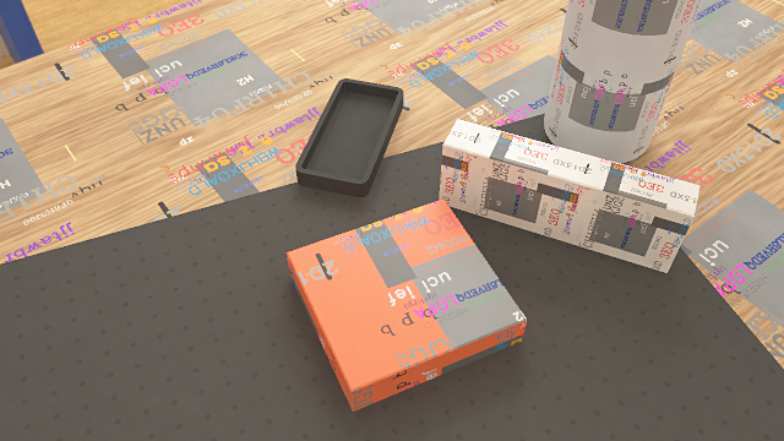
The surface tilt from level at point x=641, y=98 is 90 degrees.
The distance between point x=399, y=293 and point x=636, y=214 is 12.5cm.
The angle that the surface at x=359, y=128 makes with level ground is 0 degrees.
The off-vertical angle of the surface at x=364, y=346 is 90 degrees.
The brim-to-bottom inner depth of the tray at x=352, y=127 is 0.8cm.
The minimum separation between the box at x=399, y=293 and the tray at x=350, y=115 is 3.6cm.
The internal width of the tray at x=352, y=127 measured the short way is 3.7cm.
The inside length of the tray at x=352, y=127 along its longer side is 8.3cm.
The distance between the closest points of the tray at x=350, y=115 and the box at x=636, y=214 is 4.1cm.
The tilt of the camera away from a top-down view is 41 degrees.
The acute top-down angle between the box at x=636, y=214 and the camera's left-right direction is 23 degrees.
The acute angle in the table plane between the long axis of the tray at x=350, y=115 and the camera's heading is 15 degrees.
